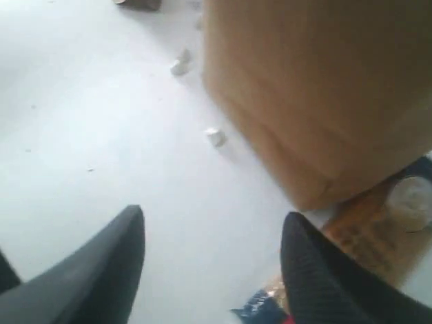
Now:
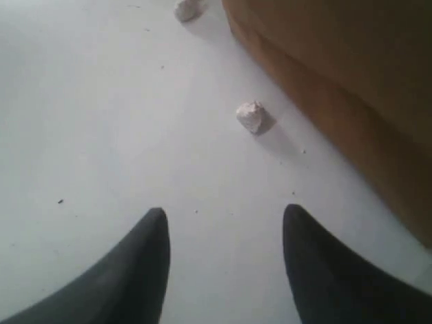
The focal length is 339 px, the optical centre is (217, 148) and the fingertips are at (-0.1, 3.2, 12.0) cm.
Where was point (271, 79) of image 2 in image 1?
[227, 117]
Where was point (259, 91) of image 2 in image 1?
[218, 122]
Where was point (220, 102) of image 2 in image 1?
[196, 126]
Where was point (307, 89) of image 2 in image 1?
[246, 122]
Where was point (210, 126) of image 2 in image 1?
[190, 139]
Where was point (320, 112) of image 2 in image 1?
[251, 136]
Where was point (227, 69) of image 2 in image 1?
[201, 107]
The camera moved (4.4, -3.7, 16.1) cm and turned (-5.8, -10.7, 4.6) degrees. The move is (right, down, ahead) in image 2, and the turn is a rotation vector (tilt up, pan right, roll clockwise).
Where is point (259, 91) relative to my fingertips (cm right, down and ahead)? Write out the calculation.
In image 1: (218, 122)
Lens distortion: small
Without the rotation = (218, 122) rotated by (5.8, 10.7, -4.6) degrees = (279, 84)
Disparity in x = 279 - 259 = 20 px
Pixels from centre = 279 - 217 = 62 px
Depth = (focal length * move right - pixels from centre * move ahead) / disparity = (339 * 4.4 - 62 * 16.1) / 20 = (1491.6 - 998.2) / 20 = 493.4 / 20 = 24.7 cm
Right of the camera = (x - centre x) * depth / focal length = (259 - 217) * 24.7 / 339 = 3.1 cm
Down from the camera = (y - centre y) * depth / focal length = (91 - 148) * 24.7 / 339 = -4.2 cm
From the fingertips = (right, down, depth) - fingertips = (3.1, -4.2, 24.7) - (-0.1, 3.2, 12.0) = (3.2, -7.4, 12.7) cm
Would closing now pinch that exact spot? no
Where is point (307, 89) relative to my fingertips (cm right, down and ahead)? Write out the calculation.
In image 1: (246, 122)
Lens distortion: small
Without the rotation = (246, 122) rotated by (5.8, 10.7, -4.6) degrees = (309, 81)
Disparity in y = 81 - 89 = -8 px, too small to triangulate
Depth by eye: about 22.2 cm
Right of the camera = (x - centre x) * depth / focal length = (307 - 217) * 22.2 / 339 = 5.9 cm
Down from the camera = (y - centre y) * depth / focal length = (89 - 148) * 22.2 / 339 = -3.9 cm
From the fingertips = (right, down, depth) - fingertips = (5.9, -3.9, 22.2) - (-0.1, 3.2, 12.0) = (6.0, -7.1, 10.2) cm
Would closing now pinch that exact spot? no
